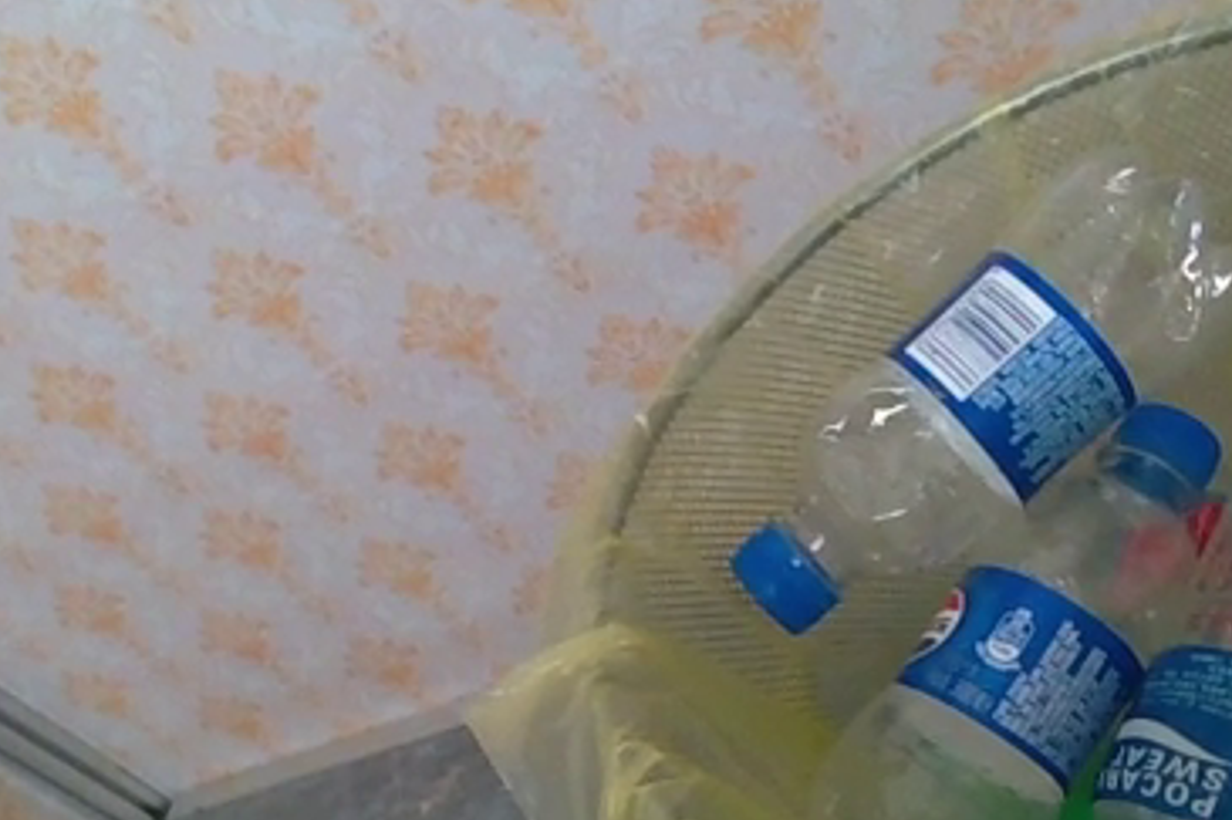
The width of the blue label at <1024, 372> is 5.2 centimetres.
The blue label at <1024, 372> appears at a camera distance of 33.9 centimetres.
